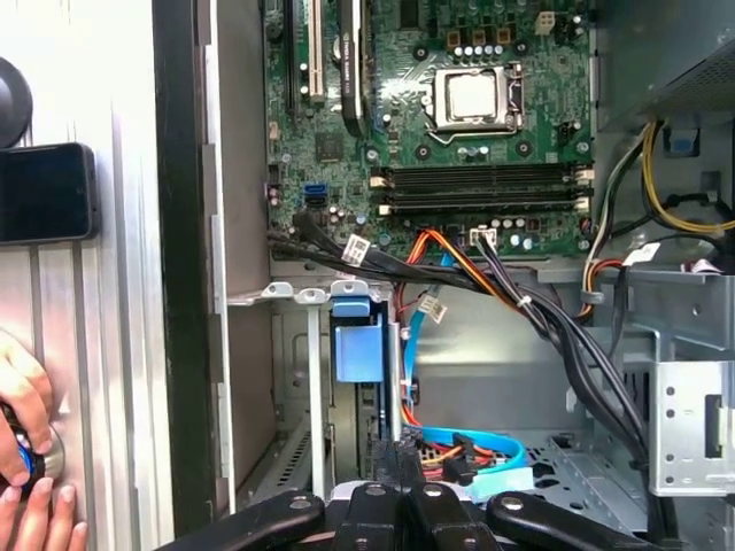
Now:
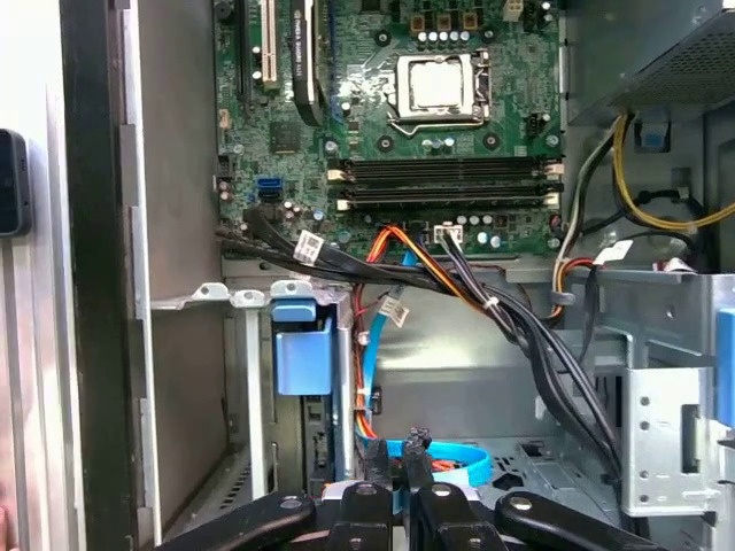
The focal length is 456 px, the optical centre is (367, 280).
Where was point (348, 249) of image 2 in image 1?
[389, 251]
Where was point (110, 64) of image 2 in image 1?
[196, 93]
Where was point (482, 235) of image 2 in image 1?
[515, 238]
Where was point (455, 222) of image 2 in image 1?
[489, 225]
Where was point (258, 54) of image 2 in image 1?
[305, 70]
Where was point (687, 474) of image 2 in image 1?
[710, 459]
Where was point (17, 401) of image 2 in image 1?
[85, 390]
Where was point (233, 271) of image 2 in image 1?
[281, 271]
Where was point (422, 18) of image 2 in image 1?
[457, 34]
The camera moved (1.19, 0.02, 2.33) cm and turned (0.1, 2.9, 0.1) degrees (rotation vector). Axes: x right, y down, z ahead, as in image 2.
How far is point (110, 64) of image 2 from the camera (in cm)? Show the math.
Same point in image 1: (196, 93)
Lens distortion: small
With the camera's turn undone = (196, 93) rotated by (-0.1, -2.9, -0.1) degrees = (169, 90)
Parallax in x = 169 − 110 = 59 px
Pixels from centre = 169 − 367 = -198 px
Depth = (focal length × move right − pixels from centre × move ahead) / parallax = (456 × 1.19 − (-198) × 2.33) / 59 = (542.64 − (-461.34)) / 59 = 1003.98 / 59 = 17.0 cm
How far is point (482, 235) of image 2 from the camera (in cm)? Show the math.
Same point in image 1: (515, 238)
Lens distortion: small
With the camera's turn undone = (515, 238) rotated by (-0.1, -2.9, -0.1) degrees = (490, 239)
Parallax in x = 490 − 482 = 8 px, too small to triangulate
Depth by eye ≈ 31.6 cm
